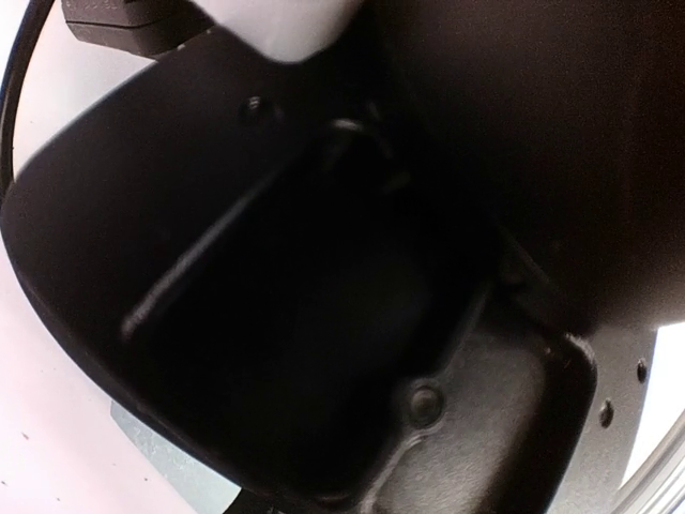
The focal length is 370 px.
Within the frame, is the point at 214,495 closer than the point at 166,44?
No

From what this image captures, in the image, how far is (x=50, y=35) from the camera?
116 millimetres

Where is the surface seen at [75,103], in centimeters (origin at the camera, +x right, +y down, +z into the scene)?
(-11.2, -6.4, 12.2)

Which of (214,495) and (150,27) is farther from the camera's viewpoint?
(214,495)

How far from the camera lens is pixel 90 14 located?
5.4 cm

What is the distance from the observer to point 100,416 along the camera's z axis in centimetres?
14.9

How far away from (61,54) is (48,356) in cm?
14.9

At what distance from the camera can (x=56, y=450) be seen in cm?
15.6

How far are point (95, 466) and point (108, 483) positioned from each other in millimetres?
14

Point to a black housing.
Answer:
(353, 278)

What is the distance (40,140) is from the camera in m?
0.125

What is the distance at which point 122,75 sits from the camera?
121mm

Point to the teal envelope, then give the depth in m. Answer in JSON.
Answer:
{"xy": [161, 455], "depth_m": 0.152}

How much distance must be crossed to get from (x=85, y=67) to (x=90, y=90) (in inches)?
0.48

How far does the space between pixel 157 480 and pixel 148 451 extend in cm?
2.2

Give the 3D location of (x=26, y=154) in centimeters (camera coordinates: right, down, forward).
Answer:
(-14.5, -4.5, 12.6)

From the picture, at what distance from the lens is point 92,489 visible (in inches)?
6.34

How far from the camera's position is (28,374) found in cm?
14.7
